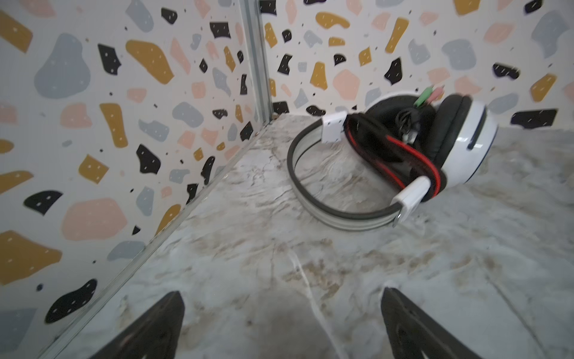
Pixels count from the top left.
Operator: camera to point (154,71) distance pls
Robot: Around 0.283m.
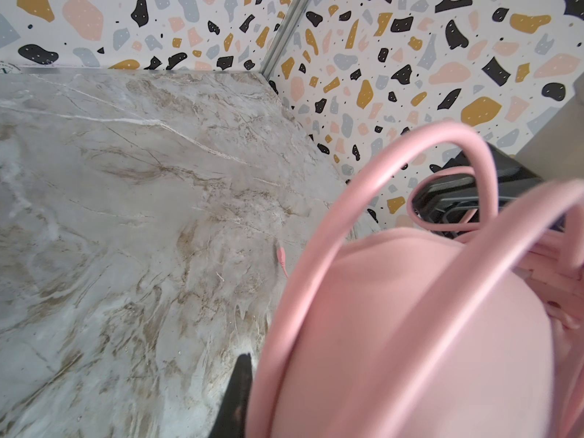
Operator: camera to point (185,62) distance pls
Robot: Around 0.567m.
